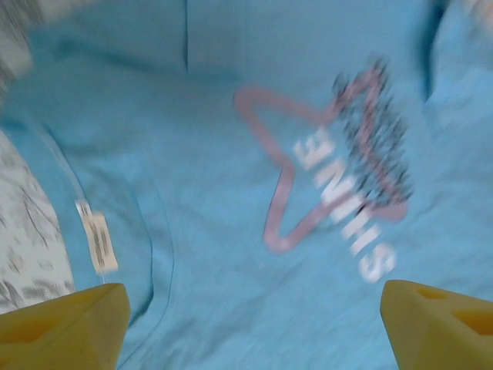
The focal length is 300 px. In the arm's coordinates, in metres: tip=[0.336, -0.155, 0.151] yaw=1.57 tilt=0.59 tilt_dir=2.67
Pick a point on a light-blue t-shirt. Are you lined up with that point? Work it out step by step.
Light-blue t-shirt: pixel (263, 157)
Spot straight below the gripper: (200, 243)
Offset right in the picture ≈ 0.049 m
Offset up in the picture ≈ 0.066 m
Picture right, in the arm's axes = (cos(yaw), sin(yaw)) = (cos(1.57), sin(1.57)) = (0.001, 1.000)
Picture up, in the arm's axes = (-sin(yaw), cos(yaw)) = (-1.000, 0.001)
Move = offset right × picture right + offset up × picture up = 0.049 × (0.001, 1.000) + 0.066 × (-1.000, 0.001) = (-0.066, 0.049) m
Goal = tip + move = (0.336, -0.155) + (-0.066, 0.049) = (0.270, -0.106) m
Length of the move = √((-0.066)² + 0.049²) = 0.082 m
Lined up (within 0.02 m)? 0.082 ≥ 0.02, so no
